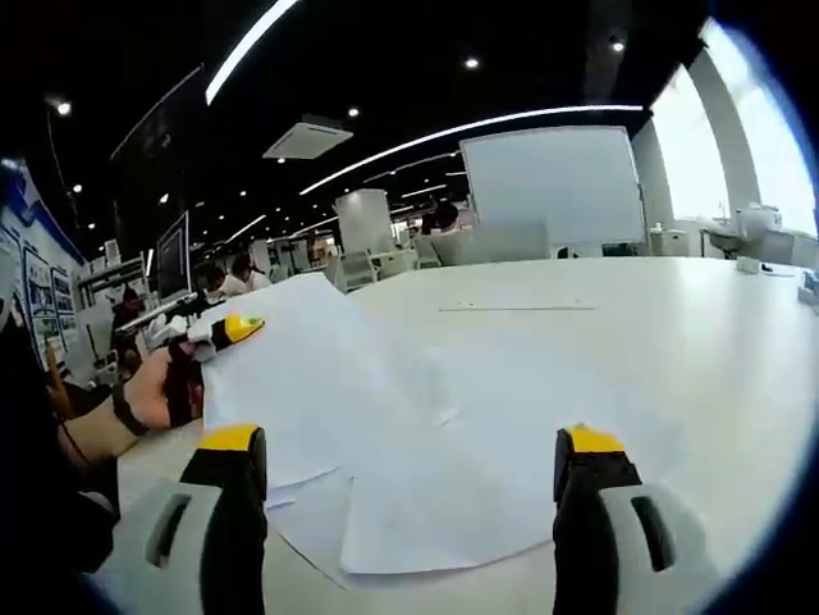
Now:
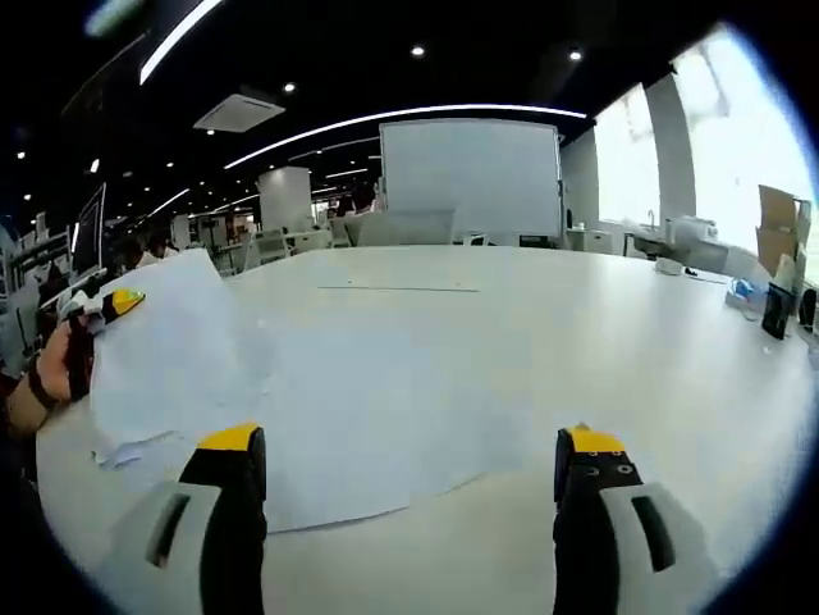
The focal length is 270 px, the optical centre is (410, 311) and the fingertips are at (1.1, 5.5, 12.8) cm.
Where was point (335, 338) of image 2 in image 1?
[486, 363]
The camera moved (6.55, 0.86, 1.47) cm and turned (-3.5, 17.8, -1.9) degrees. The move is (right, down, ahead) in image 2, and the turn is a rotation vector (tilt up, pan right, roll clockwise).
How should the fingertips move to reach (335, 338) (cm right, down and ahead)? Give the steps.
Same point in image 1: (486, 363)
Lens distortion: small
Without the rotation = (486, 363) rotated by (3.5, -17.8, 1.9) degrees = (398, 345)
Parallax in x = 398 - 335 = 63 px
Pixels from centre = 398 - 410 = -12 px
Depth = (focal length * move right - pixels from centre * move ahead) / parallax = (270 * 6.55 - (-12) * 1.47) / 63 = (1768.5 - (-17.64)) / 63 = 1786.14 / 63 = 28.4 cm
Right of the camera ~ -8.1 cm
Down from the camera ~ 3.0 cm
From the fingertips = (right, down, depth) - fingertips = (-8.1, 3.0, 28.4) - (1.1, 5.5, 12.8) = (-9.2, -2.5, 15.6) cm
If I closed now, would that point be between the fingertips? no
